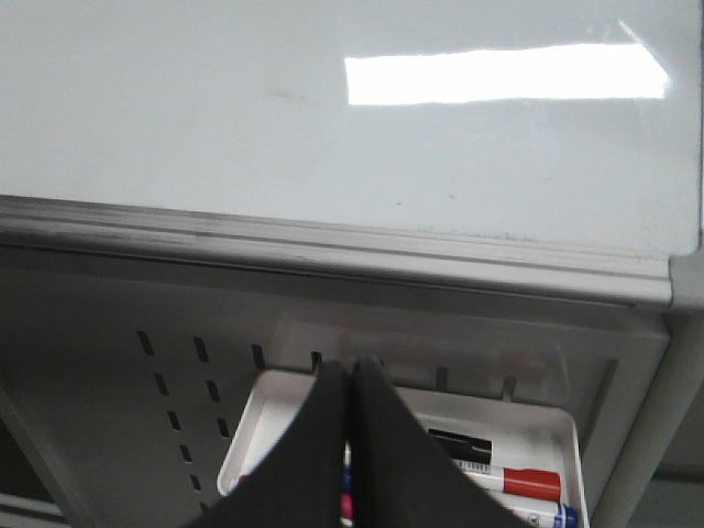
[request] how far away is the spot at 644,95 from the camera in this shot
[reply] Looks like 0.225 metres.
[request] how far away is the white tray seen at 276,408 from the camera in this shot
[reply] Looks like 0.348 metres.
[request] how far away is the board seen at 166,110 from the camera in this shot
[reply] Looks like 0.256 metres.
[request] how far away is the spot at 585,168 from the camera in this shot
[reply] Looks like 0.223 metres.
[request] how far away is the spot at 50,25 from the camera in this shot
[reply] Looks like 0.273 metres.
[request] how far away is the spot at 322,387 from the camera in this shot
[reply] Looks like 0.098 metres.
